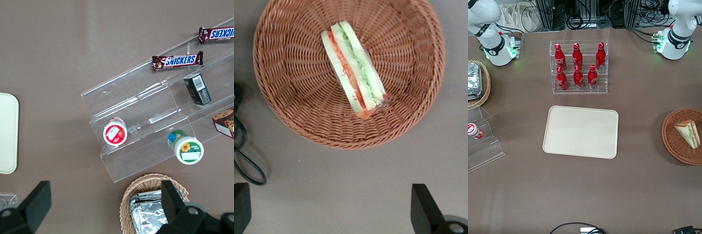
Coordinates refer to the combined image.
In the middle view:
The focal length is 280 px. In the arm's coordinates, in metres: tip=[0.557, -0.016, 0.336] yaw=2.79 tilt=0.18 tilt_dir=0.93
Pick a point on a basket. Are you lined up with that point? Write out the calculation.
Basket: at (284, 53)
Spot straight below the gripper: (352, 82)
Error right in the picture ≈ -0.118 m
Error up in the picture ≈ 0.024 m
Picture right, in the arm's axes = (cos(yaw), sin(yaw)) = (cos(2.79), sin(2.79)) = (-0.939, 0.344)
Picture up, in the arm's axes = (-sin(yaw), cos(yaw)) = (-0.344, -0.939)
Move = error right × picture right + error up × picture up = -0.118 × (-0.939, 0.344) + 0.024 × (-0.344, -0.939) = (0.103, -0.063) m
Target = tip + move = (0.557, -0.016) + (0.103, -0.063) = (0.660, -0.079) m
Length of the move = √(0.103² + (-0.063)²) = 0.121 m
Lined up (within 0.02 m)? 0.121 ≥ 0.02, so no
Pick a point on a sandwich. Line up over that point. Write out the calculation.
Sandwich: at (353, 69)
Spot straight below the gripper: (352, 82)
Error right in the picture ≈ 0.001 m
Error up in the picture ≈ 0.015 m
Picture right, in the arm's axes = (cos(yaw), sin(yaw)) = (cos(2.79), sin(2.79)) = (-0.939, 0.344)
Picture up, in the arm's axes = (-sin(yaw), cos(yaw)) = (-0.344, -0.939)
Move = error right × picture right + error up × picture up = 0.001 × (-0.939, 0.344) + 0.015 × (-0.344, -0.939) = (-0.006, -0.014) m
Target = tip + move = (0.557, -0.016) + (-0.006, -0.014) = (0.551, -0.030) m
Length of the move = √((-0.006)² + (-0.014)²) = 0.015 m
Lined up to begin with (within 0.02 m)? 0.015 < 0.02, so yes
